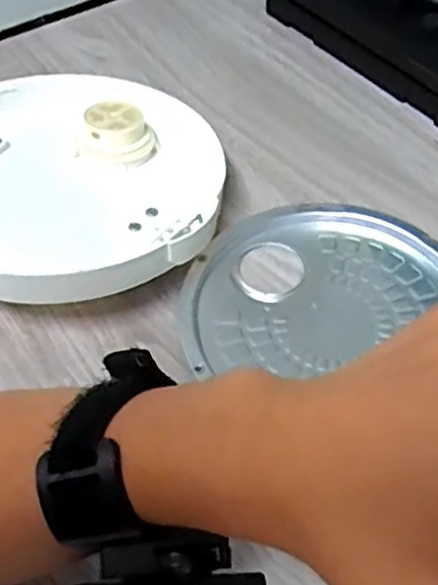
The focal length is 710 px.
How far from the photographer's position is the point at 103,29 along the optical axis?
617 millimetres

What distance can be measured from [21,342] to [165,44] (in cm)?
34.7

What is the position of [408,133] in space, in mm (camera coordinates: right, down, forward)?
(145, -121, 550)

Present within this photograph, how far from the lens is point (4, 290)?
372 millimetres

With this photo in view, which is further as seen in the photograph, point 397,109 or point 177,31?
point 177,31

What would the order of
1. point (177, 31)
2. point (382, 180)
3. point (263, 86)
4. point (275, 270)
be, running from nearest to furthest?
point (275, 270), point (382, 180), point (263, 86), point (177, 31)

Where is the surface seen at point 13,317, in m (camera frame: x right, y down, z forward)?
(-0.124, 0.015, 0.427)

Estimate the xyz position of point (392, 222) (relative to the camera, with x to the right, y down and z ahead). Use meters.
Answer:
(0.117, -0.047, 0.485)

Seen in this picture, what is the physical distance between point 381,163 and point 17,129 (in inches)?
10.27

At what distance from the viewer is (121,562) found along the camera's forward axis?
237mm

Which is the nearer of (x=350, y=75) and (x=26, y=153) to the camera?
(x=26, y=153)

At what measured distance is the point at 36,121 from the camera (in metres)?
0.484

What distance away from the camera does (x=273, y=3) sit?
63.2 cm

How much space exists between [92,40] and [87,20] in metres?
0.031

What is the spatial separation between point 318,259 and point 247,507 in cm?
28.7

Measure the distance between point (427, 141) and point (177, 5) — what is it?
0.259m

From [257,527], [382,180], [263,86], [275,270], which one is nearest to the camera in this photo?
[257,527]

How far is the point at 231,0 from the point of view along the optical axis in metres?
0.676

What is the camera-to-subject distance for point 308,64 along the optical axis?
23.87 inches

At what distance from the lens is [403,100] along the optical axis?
0.567 m

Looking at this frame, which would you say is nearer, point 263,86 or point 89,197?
point 89,197

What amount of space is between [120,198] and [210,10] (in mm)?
271

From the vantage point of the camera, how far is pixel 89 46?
2.080ft
